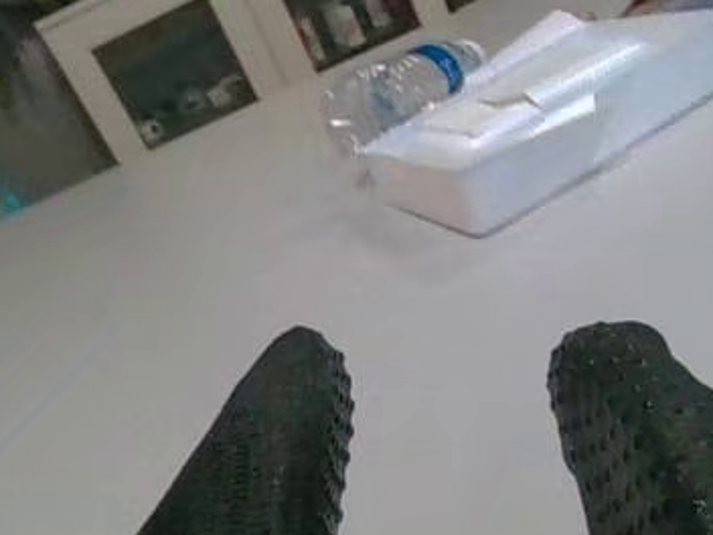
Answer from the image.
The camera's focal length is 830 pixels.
Camera distance of point (x=250, y=507) (millimeters)? A rough figure will do. Spell it out.

Sixty-six millimetres.

What's the distance from my viewpoint to point (x=600, y=471) (millimeters)? A rough figure will do. Spell it out.

Eighty-four millimetres.

ok so point (x=689, y=434) and point (x=592, y=167), which one is further away from the camera in this shot

Point (x=592, y=167).

Distance from camera to point (x=450, y=126): does it exceed 500 millimetres? (Y/N)

N.

If I drew a straight line from point (x=262, y=388) to point (x=600, y=471), how long would it be (millimeters)? A rough figure will do. Spell it out.

Thirty-six millimetres.

